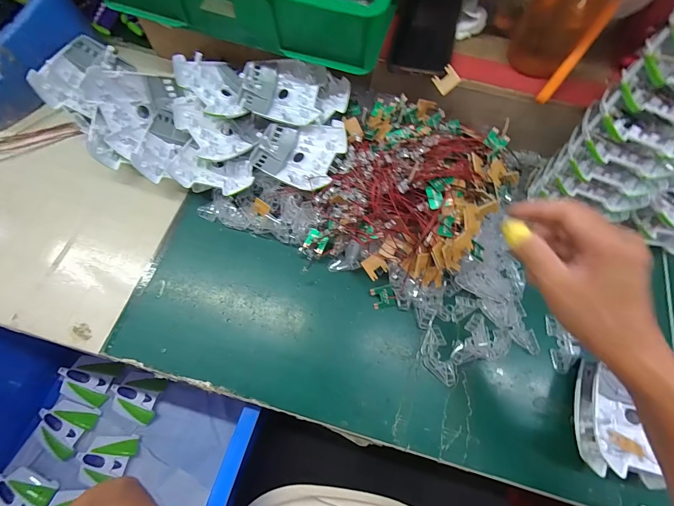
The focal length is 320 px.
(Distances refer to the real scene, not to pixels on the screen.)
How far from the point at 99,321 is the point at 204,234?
0.150 meters

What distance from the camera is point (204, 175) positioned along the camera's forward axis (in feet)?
1.310

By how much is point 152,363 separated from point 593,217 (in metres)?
0.430

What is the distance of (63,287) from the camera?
0.372m

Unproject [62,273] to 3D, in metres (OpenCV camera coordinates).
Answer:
(-0.326, 0.024, 0.379)

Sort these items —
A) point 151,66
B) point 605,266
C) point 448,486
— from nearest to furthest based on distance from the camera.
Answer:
point 605,266, point 448,486, point 151,66

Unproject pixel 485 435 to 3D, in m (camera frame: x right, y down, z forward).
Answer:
(0.158, 0.194, 0.340)

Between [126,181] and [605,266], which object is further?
[126,181]

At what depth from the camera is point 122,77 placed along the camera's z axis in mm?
380

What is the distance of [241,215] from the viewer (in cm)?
40.8

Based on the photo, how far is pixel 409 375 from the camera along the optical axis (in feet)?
1.178

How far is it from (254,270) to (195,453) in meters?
0.491

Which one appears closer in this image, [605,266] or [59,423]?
[605,266]

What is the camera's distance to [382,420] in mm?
341

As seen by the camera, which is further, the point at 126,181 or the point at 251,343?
the point at 126,181

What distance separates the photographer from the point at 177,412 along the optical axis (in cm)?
66.9

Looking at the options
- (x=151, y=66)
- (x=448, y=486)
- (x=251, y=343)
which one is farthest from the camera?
(x=151, y=66)

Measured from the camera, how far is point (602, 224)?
0.712 ft

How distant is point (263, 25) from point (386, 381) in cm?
43.1

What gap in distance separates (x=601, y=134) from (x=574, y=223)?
193 millimetres

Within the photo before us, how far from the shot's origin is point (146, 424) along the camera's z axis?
0.660m

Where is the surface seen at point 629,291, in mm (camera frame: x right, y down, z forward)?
(188, 24, 205)

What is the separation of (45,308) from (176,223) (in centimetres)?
17.0
